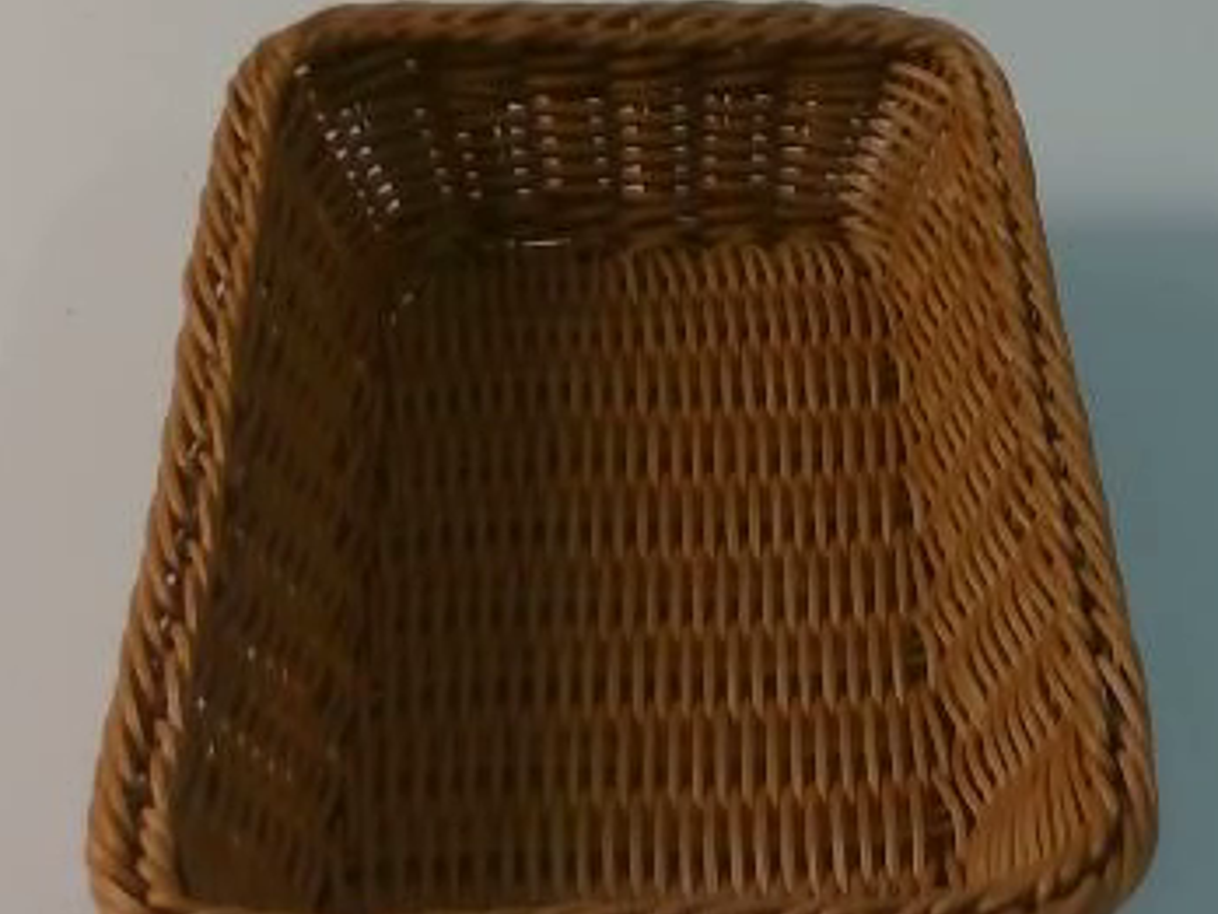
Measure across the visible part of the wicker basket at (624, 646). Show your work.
Real span: about 19.2 cm
Edge pixels: (152, 520), (1104, 520)
Apparent span = 1104 - 152 = 952 px
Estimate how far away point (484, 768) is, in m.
0.471
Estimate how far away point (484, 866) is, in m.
0.455
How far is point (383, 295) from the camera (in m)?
0.563
